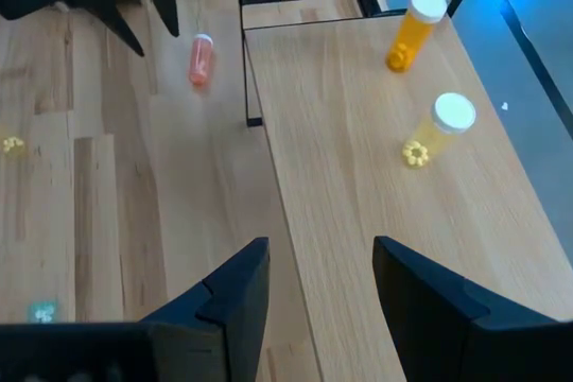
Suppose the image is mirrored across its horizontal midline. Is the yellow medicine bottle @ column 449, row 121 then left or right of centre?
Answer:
right
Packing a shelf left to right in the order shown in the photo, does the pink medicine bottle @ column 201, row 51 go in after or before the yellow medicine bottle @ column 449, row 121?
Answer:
before
